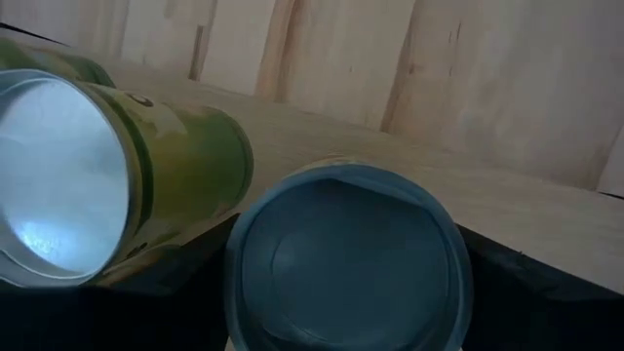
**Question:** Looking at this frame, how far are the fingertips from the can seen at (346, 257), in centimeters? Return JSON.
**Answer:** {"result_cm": 2.1}

